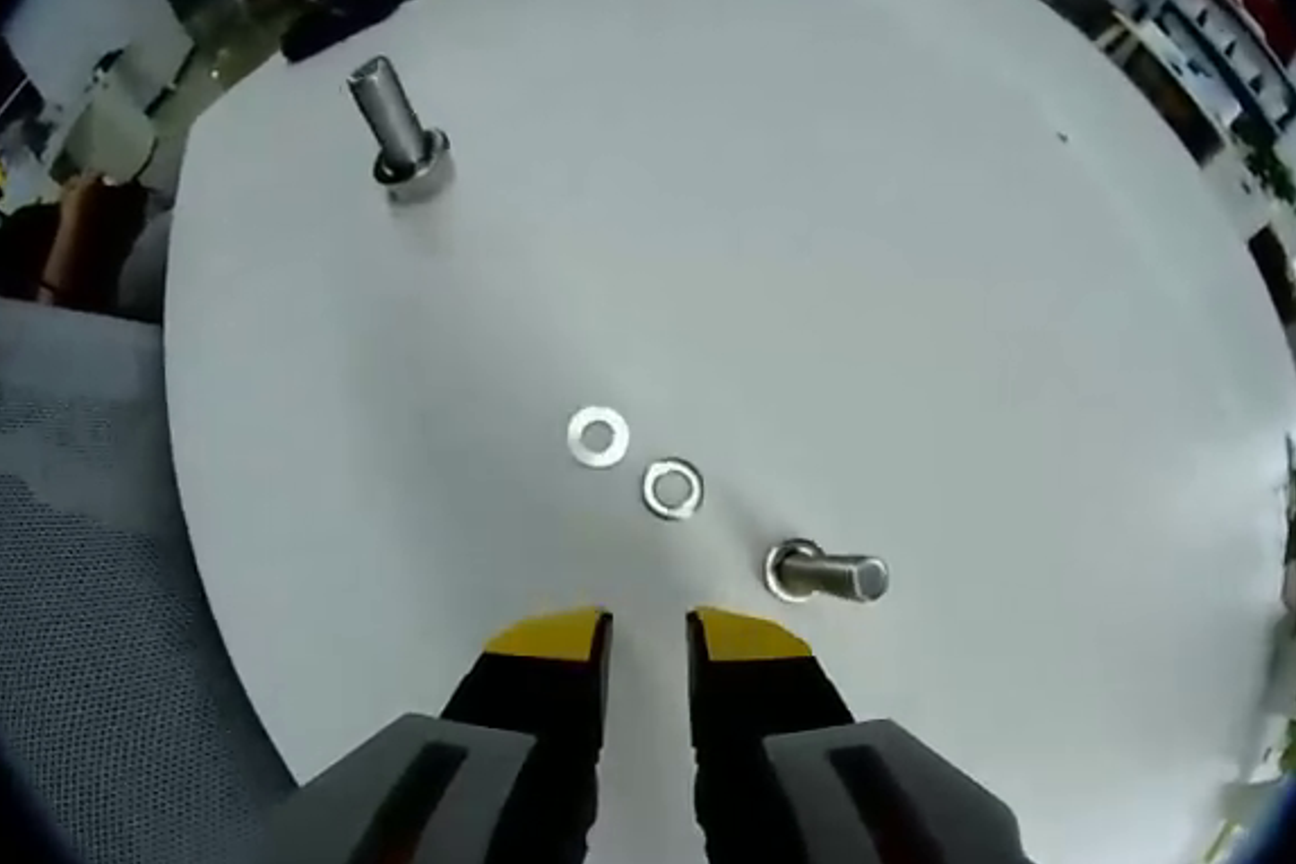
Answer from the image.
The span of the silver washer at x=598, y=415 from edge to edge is 1.9 centimetres.
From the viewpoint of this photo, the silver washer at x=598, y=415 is 15.4 centimetres away.
